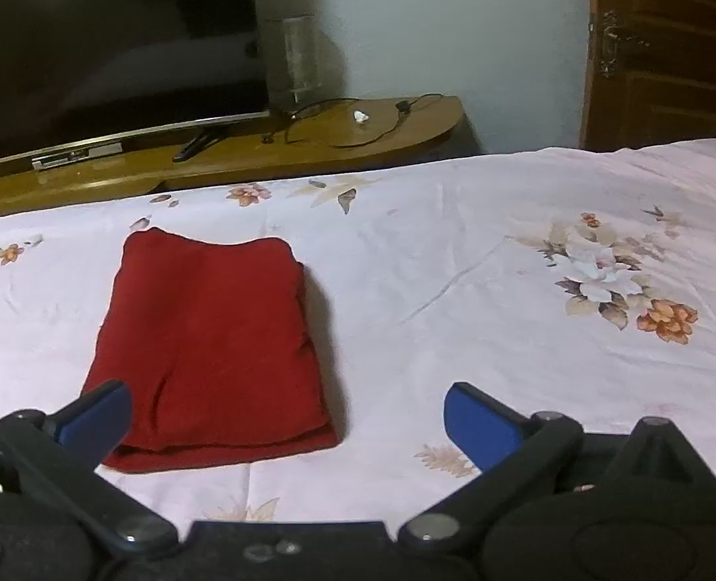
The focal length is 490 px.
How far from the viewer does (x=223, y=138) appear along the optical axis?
1141 mm

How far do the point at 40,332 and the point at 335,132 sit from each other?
84.0cm

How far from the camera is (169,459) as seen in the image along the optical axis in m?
0.347

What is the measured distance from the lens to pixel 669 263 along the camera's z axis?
0.539 meters

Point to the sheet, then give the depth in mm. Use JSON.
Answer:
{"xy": [567, 350], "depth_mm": 445}

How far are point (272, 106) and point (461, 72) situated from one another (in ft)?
1.869

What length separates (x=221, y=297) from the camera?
1.435 feet

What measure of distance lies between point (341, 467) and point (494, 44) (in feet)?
4.338

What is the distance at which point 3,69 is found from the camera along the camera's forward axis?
905 millimetres

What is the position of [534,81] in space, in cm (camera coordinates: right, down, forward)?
(56.4, -62.8, 135.1)

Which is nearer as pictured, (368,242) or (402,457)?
(402,457)

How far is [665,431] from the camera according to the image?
0.269 ft

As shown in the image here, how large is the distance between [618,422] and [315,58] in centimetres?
112.3

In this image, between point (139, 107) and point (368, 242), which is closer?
point (368, 242)

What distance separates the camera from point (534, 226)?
0.619 m

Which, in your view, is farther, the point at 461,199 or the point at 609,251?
the point at 461,199

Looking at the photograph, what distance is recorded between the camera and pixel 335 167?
101.6cm

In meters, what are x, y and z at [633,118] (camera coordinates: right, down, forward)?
(0.875, -0.512, 1.286)
